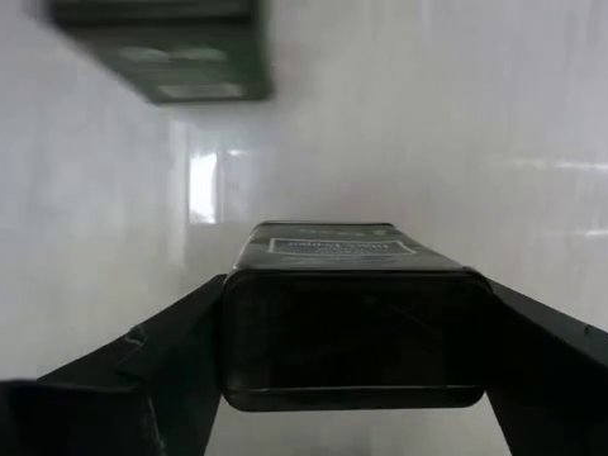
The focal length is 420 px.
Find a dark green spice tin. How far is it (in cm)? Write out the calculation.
Position in the image: (352, 323)
Edge pixels: (222, 316), (480, 316)
Apparent size = 480 - 222 = 258 px
Real size: about 5.5 cm
Depth = focal length * real size / apparent size = 420 * 5.5 / 258 = 9.0 cm
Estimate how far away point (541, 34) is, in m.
0.194
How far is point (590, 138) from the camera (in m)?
0.199
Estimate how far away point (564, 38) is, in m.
0.195
